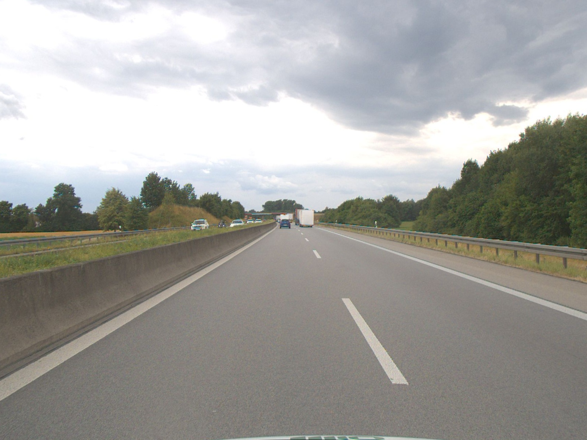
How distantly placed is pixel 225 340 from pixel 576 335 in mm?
4636

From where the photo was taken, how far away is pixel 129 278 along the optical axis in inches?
441

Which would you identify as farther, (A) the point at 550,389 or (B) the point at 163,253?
(B) the point at 163,253

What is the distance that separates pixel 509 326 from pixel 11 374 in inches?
251

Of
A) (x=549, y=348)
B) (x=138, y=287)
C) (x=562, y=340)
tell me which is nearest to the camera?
(x=549, y=348)

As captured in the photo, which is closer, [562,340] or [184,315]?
[562,340]

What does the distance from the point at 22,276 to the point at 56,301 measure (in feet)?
2.73

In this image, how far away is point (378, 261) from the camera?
2077 centimetres

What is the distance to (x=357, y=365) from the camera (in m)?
6.18

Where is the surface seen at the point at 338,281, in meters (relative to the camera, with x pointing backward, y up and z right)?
(-14.61, -1.43, 1.10)

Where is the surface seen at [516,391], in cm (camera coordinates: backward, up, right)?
(-528, -146, 200)

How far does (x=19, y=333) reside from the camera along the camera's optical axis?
260 inches

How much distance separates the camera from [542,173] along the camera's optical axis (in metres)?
70.1

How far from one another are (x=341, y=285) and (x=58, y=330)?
24.0 feet

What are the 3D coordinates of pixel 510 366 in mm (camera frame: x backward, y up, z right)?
(-6069, -1441, 2237)

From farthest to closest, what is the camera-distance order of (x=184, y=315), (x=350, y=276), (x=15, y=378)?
(x=350, y=276) → (x=184, y=315) → (x=15, y=378)

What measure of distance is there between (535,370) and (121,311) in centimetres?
639

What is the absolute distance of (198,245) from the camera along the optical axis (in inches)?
764

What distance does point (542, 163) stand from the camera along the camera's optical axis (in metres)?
68.2

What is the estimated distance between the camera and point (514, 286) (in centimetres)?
1342

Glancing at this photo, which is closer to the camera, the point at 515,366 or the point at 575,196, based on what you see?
the point at 515,366

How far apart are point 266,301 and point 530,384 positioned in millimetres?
6026

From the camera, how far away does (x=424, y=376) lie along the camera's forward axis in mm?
5766
